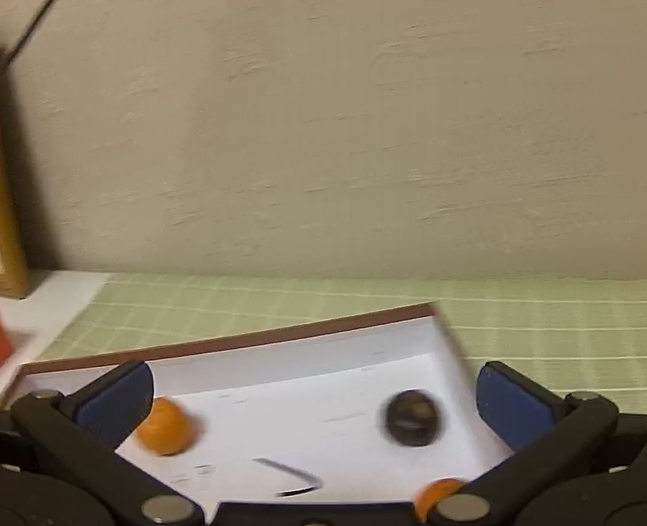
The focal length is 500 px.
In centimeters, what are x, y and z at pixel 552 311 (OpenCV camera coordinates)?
(18.8, 4.1, 38.1)

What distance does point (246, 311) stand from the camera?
0.443 metres

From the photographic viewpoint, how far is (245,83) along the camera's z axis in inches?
17.09

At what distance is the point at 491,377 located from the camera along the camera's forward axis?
0.129 meters

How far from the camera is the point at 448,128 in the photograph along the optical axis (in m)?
0.407

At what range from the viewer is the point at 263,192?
1.586 feet

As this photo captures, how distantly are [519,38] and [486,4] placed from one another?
38 mm

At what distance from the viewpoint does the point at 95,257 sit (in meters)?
0.588

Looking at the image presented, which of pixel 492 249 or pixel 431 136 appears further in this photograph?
pixel 492 249

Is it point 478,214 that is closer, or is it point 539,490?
point 539,490

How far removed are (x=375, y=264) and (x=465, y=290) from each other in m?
0.096

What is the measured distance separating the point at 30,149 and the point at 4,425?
1.889 feet

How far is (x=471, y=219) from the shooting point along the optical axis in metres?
0.440

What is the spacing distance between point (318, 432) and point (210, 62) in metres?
0.334

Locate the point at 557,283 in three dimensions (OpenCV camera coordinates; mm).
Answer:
(210, 20, 414)

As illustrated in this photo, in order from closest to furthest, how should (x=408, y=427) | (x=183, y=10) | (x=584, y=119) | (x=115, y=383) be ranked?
(x=115, y=383) → (x=408, y=427) → (x=584, y=119) → (x=183, y=10)

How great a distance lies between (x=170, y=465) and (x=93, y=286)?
1.012ft

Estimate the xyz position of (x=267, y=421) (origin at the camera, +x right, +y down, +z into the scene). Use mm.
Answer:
(-38, 107, 325)

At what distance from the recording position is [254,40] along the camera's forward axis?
41.2cm

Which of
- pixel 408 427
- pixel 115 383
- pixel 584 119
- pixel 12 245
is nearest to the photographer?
pixel 115 383

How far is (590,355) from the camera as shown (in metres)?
0.330

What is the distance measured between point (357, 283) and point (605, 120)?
26.7 cm

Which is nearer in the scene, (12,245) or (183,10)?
(183,10)
